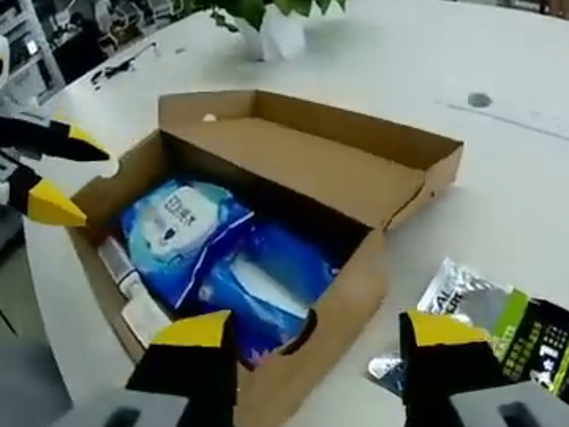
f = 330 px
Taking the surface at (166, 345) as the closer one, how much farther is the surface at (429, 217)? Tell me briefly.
Subtracting the depth of the surface at (166, 345) from that of the surface at (429, 217) gives 20.1cm.
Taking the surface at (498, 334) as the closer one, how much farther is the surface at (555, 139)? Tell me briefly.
Subtracting the depth of the surface at (498, 334) from that of the surface at (555, 139) gives 10.3cm.
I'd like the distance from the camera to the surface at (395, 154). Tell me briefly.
Along the camera's viewing axis, the surface at (395, 154) is 32.6cm out.
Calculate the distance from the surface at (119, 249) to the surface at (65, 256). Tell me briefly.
Measured point to point, the surface at (119, 249) and the surface at (65, 256) are 14.9cm apart.
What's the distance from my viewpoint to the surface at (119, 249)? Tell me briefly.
The surface at (119, 249) lies at roughly 32.8cm from the camera.
